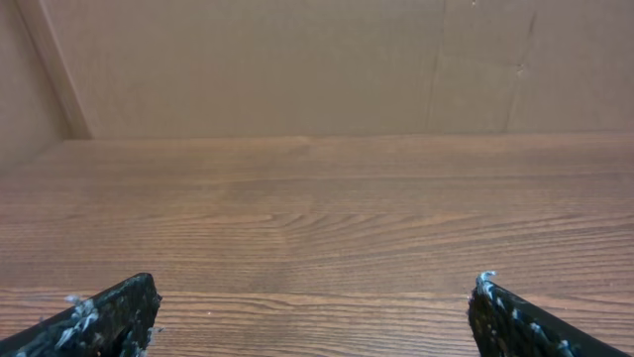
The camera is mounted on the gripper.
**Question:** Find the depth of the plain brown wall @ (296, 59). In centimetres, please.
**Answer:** ~56 cm

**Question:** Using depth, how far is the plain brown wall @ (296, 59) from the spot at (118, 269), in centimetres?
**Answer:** ~42 cm

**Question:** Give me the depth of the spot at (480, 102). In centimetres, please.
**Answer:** ~58 cm

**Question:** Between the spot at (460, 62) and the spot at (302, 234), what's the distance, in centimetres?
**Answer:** ~41 cm

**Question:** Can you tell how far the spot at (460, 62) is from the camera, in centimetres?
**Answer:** ~55 cm

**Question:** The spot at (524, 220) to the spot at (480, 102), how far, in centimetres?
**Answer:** ~28 cm

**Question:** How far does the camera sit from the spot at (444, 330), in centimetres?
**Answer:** ~26 cm

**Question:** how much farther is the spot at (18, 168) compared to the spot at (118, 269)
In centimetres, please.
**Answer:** ~22 cm

